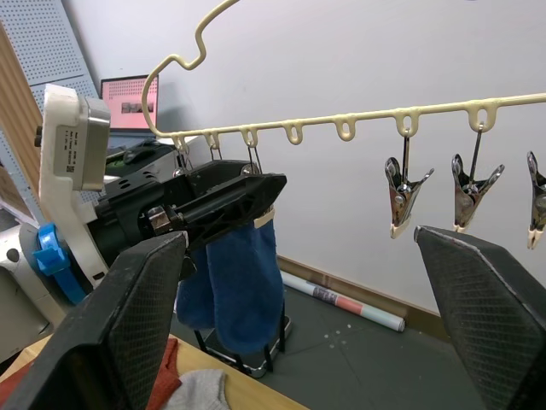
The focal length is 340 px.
Q: Tell me the distance from the viewpoint to the spot at pixel (68, 137). Answer in centimeters.
A: 14.2cm
Q: What's the distance to the spot at pixel (146, 342) from the camera position, in centimeters?
A: 7.1cm
Q: Let me check the distance from the spot at pixel (60, 114) to the spot at pixel (68, 137). Answer in centimeters.
A: 1.0cm
